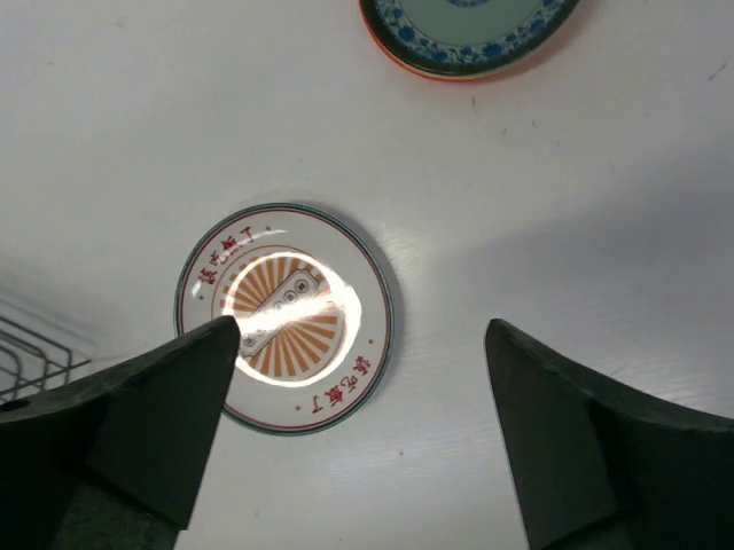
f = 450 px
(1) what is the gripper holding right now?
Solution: it isn't holding anything, its jaws are open and empty.
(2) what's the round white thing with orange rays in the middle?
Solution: it's a plate with a sunburst design and red chinese characters.
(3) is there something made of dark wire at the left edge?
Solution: yes, part of it is showing
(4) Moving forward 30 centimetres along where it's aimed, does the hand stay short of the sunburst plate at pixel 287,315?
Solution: No.
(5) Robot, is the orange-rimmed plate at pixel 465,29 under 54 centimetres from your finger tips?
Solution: Yes.
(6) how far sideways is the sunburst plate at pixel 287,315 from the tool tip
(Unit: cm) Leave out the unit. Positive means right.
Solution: -6.6
